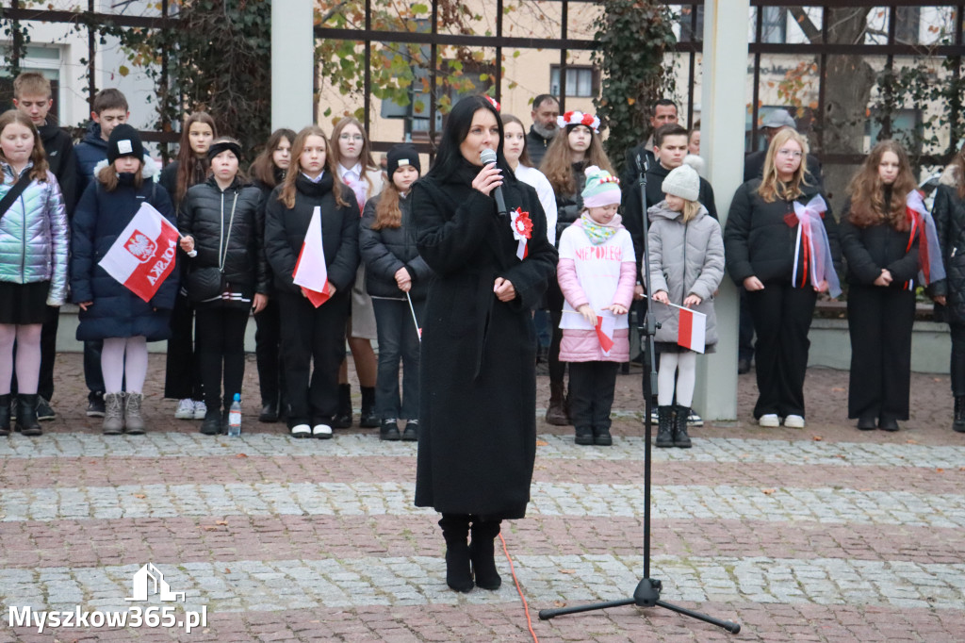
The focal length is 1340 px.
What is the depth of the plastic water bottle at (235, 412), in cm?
902.3
